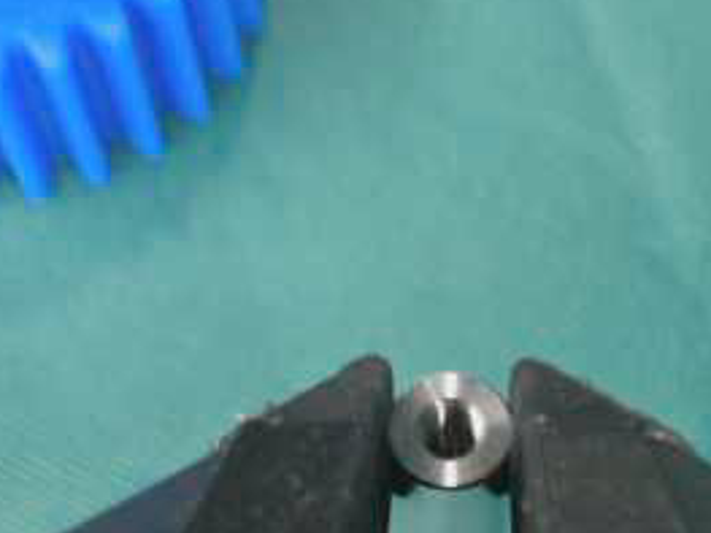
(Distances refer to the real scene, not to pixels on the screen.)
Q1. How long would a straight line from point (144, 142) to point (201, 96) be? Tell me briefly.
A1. 0.4 inches

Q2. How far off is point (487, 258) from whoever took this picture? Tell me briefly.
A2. It's 10.2 inches away.

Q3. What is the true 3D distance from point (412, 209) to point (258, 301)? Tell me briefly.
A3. Close to 1.1 inches.

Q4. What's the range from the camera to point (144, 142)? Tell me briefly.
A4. Around 10.5 inches.

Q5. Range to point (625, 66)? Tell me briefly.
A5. About 10.8 inches.

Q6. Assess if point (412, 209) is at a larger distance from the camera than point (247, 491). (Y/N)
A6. Y

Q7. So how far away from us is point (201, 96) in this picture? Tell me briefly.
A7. That's 10.6 inches.

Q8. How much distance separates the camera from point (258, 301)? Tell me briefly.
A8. That's 10.1 inches.

